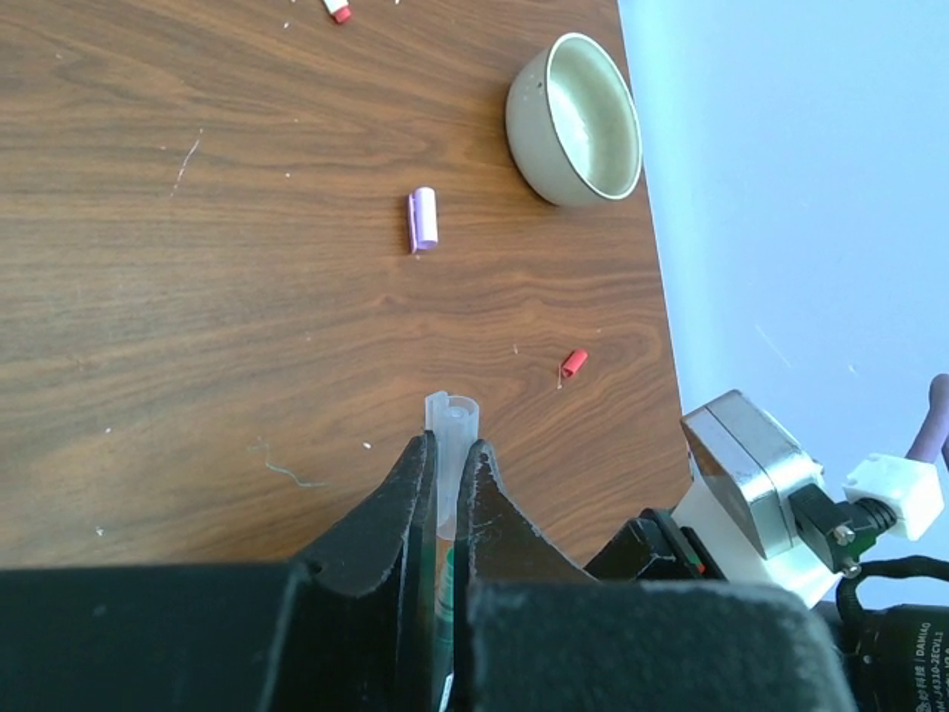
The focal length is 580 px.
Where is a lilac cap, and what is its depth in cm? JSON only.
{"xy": [423, 223], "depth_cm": 40.0}
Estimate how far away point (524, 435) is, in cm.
48.2
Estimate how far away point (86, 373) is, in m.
0.268
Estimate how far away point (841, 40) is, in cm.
58.7
